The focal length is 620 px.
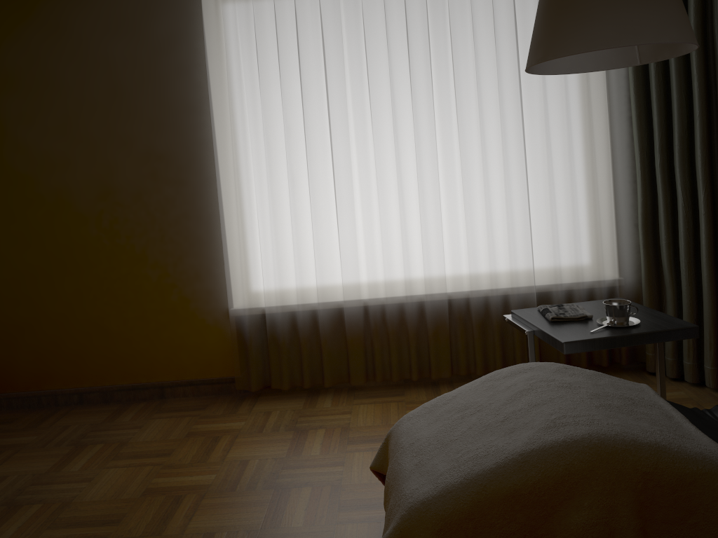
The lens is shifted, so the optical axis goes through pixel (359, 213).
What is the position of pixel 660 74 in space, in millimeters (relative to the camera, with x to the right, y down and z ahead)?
(1422, -656, 2925)

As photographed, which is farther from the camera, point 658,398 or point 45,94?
point 45,94

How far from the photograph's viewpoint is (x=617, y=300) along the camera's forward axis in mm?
2325

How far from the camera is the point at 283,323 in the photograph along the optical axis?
3.27 metres

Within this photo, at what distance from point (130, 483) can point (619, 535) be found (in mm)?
1891

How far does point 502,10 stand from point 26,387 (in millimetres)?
3294

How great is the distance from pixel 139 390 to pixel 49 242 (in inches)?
37.6

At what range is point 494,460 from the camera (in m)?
1.46

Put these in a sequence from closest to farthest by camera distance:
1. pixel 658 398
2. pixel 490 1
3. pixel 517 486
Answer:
pixel 517 486 → pixel 658 398 → pixel 490 1

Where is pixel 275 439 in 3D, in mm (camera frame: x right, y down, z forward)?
(-376, 1015, 2775)

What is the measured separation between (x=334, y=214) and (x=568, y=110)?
4.28ft

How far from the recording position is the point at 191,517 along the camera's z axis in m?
2.19

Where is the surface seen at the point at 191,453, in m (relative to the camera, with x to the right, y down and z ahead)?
(-0.73, 1.05, 2.71)

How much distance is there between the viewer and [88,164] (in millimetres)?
3369

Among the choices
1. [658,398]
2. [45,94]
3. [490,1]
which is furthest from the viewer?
[45,94]

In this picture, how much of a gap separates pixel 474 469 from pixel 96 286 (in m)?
2.61

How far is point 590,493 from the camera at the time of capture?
1391 mm

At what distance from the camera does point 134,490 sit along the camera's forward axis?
2.42 meters

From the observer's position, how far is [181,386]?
343cm

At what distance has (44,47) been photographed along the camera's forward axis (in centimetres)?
333

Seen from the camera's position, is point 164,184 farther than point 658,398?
Yes

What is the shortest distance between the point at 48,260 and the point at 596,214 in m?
2.94

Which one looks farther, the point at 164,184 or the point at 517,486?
the point at 164,184
